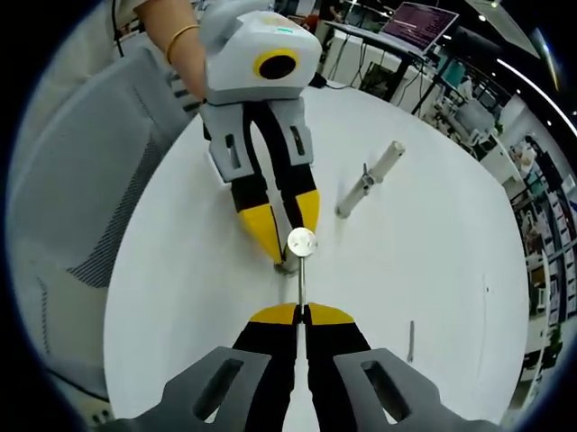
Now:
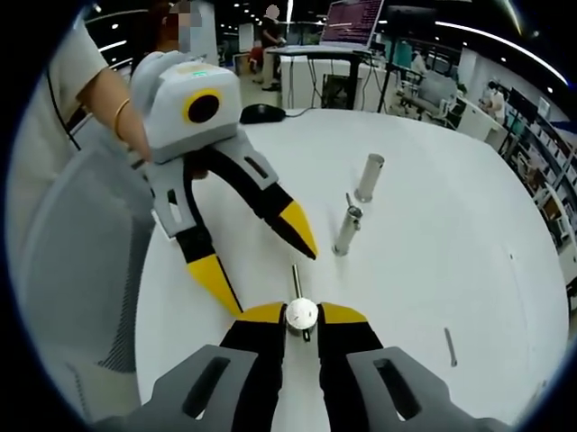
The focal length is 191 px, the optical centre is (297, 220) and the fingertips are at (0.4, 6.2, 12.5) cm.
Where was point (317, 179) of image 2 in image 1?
[340, 147]
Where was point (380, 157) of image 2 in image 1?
[401, 147]
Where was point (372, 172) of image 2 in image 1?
[390, 158]
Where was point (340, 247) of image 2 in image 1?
[343, 210]
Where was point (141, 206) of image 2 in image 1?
[166, 128]
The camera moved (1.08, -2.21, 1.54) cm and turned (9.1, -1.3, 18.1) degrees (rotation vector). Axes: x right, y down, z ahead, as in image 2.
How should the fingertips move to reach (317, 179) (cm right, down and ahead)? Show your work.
Same point in image 1: (340, 147)
Lens distortion: small
Corrected for the turn = (340, 147) rotated by (-9.1, 1.3, -18.1) degrees = (323, 170)
Disparity in y = 170 - 179 = -9 px, too small to triangulate
Estimated depth ≈ 26.5 cm
Right of the camera ≈ 2.9 cm
Down from the camera ≈ -5.8 cm
From the fingertips = (right, down, depth) - fingertips = (2.9, -5.8, 26.5) - (0.4, 6.2, 12.5) = (2.5, -12.0, 14.0) cm
Between the fingers? no
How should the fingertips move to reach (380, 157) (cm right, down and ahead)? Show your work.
Same point in image 1: (401, 147)
Lens distortion: too large to triangulate
Estimated depth ≈ 19.7 cm
Right of the camera ≈ 9.5 cm
Down from the camera ≈ -7.3 cm
From the fingertips = (right, down, depth) - fingertips = (9.5, -7.3, 19.7) - (0.4, 6.2, 12.5) = (9.1, -13.5, 7.2) cm
Between the fingers? no
